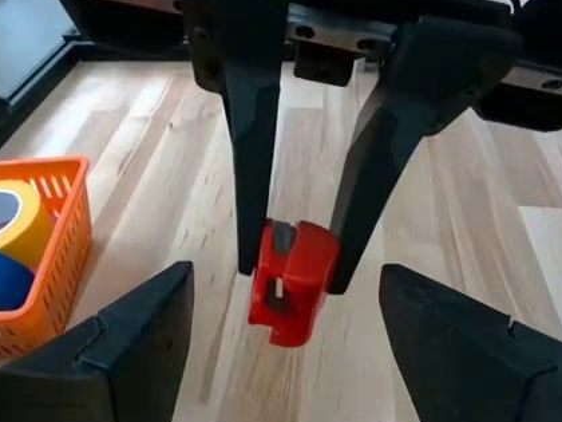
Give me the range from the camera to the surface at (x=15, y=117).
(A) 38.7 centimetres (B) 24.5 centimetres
(A) 38.7 centimetres
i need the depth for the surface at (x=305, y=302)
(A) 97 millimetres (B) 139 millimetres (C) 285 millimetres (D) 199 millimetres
(A) 97 millimetres
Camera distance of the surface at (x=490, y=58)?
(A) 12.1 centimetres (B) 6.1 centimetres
(A) 12.1 centimetres
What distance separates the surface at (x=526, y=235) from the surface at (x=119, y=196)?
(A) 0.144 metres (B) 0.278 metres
(B) 0.278 metres
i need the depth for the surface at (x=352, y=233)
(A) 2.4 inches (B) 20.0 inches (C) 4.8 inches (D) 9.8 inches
(C) 4.8 inches
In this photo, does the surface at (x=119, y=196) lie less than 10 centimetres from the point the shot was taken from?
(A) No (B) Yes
(A) No
